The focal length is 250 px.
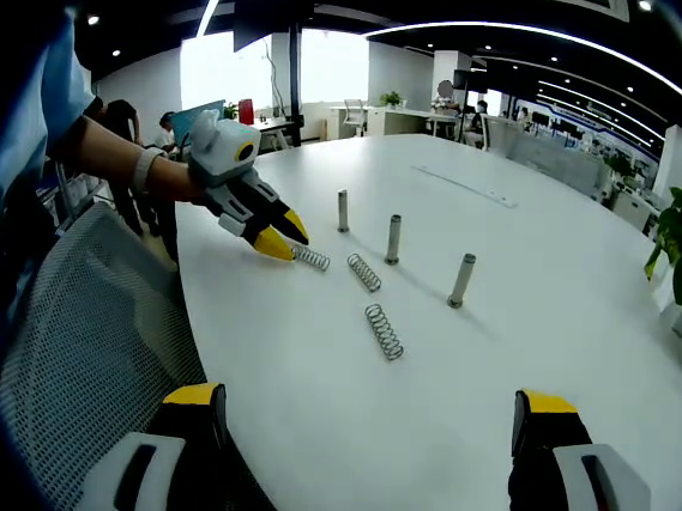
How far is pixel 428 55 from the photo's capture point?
417.1 cm

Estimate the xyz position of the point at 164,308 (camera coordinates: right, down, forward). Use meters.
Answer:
(-0.218, 0.060, 0.253)

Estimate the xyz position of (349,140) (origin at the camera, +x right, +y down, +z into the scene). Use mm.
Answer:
(26, -448, 920)

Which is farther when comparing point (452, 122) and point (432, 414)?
point (452, 122)

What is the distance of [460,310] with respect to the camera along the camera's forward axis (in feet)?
0.736

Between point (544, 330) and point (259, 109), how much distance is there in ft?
15.277

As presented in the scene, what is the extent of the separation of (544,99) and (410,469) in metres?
5.964

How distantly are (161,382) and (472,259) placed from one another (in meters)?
0.308

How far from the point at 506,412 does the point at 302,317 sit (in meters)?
0.193

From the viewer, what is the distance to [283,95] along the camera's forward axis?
368.5 cm

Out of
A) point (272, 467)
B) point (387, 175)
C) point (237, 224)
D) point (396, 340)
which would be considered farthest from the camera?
point (387, 175)

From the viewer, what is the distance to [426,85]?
458.6 cm

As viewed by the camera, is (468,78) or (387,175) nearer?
(387,175)

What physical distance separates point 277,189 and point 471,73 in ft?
11.346

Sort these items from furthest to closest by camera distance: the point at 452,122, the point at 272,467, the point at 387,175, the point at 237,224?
the point at 452,122 > the point at 387,175 > the point at 237,224 > the point at 272,467

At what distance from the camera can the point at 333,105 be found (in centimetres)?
428.1

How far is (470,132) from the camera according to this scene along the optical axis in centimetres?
304.5

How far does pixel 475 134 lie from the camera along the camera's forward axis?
9.421ft

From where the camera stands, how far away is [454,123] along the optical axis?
10.917 feet

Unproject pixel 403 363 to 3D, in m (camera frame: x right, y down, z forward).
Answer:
(0.048, 0.085, 0.184)

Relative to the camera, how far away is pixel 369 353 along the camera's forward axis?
194 millimetres

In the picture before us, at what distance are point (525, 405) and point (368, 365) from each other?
12.9 centimetres

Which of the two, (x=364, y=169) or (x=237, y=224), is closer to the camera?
(x=237, y=224)
